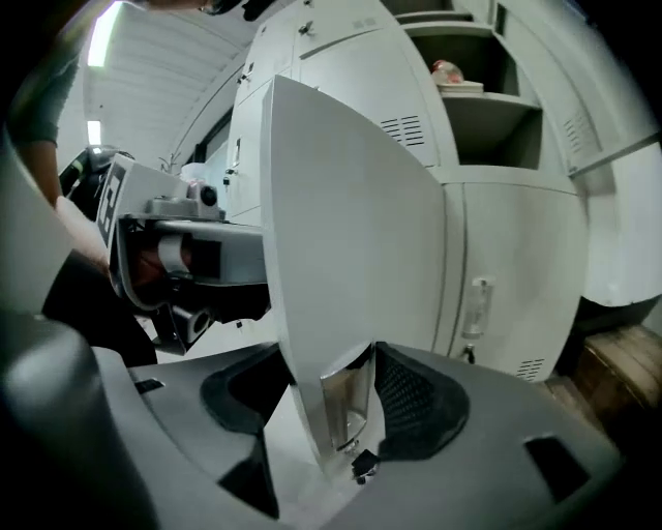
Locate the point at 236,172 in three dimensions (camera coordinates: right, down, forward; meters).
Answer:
(-0.300, -0.295, 0.402)

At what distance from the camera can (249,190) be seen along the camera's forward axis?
15.06 inches

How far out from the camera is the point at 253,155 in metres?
0.357

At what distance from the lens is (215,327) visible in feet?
2.179

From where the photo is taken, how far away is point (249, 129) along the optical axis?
352mm

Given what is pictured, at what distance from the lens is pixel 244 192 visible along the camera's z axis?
0.394 meters

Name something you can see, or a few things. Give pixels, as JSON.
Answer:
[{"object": "door", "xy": [352, 248]}]

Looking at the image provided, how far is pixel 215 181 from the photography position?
5.827 feet

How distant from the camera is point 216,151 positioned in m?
1.717

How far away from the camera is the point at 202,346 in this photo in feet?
1.948

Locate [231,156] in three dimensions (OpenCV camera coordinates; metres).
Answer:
(-0.338, -0.369, 0.407)
